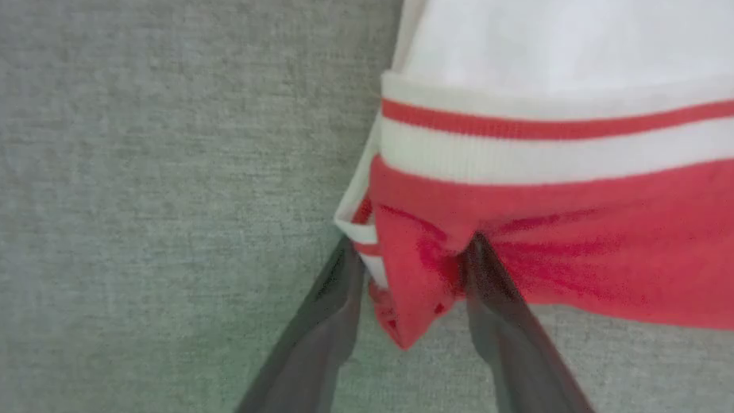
Question: I want to know how far the point at column 44, row 395 is from the camera.
Answer: 10.5 centimetres

Question: Looking at this photo, what's the depth of the point at column 345, row 98?
Answer: 8.1 centimetres

Question: From the camera, how far is the point at column 488, row 23?
Answer: 7.6 centimetres

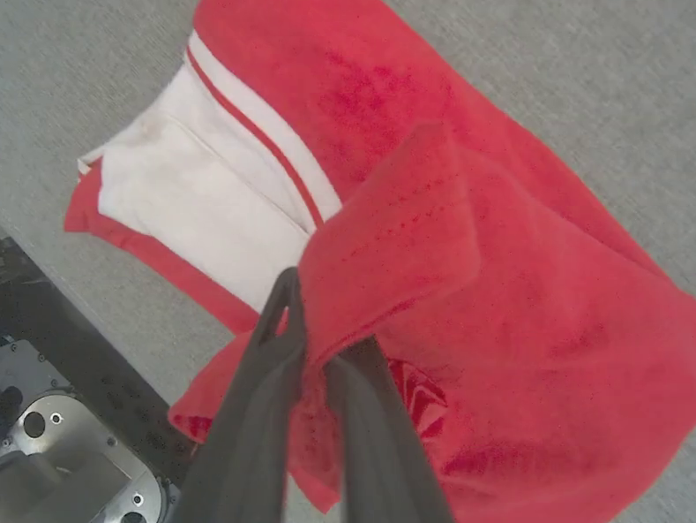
Question: I want to know how far the point at column 317, row 58 is from the camera.
Answer: 15.9 centimetres

Question: Looking at this photo, what's the depth of the point at column 153, row 96?
Answer: 18.5 centimetres

Question: From the camera, how far is the point at column 113, row 170?
Answer: 17.4 centimetres

